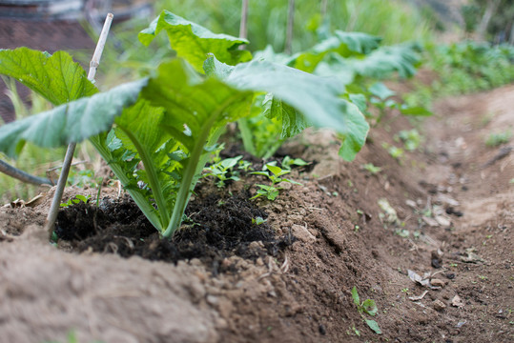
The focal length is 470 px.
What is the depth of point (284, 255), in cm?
77.8
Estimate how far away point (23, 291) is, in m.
0.571
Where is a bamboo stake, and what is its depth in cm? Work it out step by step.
Position in the image: (73, 145)
Endpoints: (49, 238), (110, 13)
Size in pixels = √((110 − 49)² + (238 − 13)²) = 233 px
Real size ≈ 38.0 cm
Distance from the camera = focal length × real size ÷ size in pixels = 470 × 38.0 ÷ 233 = 76.7 cm
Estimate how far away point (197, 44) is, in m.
1.032
